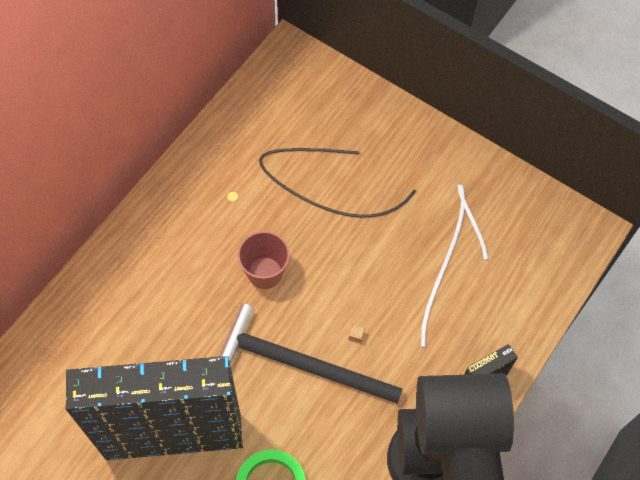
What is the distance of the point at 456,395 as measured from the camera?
3.806 feet

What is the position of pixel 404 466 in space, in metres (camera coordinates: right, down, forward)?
(0.117, 0.312, 1.398)

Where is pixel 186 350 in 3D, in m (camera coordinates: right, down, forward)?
(-0.213, 0.177, 1.620)

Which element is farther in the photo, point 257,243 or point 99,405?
point 257,243

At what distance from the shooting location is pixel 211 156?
1769 mm

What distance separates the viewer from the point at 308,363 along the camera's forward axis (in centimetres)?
158.7

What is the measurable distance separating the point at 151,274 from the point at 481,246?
0.552 meters

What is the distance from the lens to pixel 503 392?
1.163 metres

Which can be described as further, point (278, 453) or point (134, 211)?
point (134, 211)

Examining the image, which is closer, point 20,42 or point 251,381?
point 20,42

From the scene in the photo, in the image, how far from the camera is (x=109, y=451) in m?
1.495

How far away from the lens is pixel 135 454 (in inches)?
60.11

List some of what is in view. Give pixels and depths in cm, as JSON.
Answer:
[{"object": "hammer", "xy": [299, 359], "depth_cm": 159.0}]

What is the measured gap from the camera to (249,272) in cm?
167.3

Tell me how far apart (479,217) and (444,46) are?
295 millimetres

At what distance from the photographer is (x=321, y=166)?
69.46 inches

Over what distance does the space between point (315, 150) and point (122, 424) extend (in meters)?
0.628

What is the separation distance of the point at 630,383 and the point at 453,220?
105.8 cm
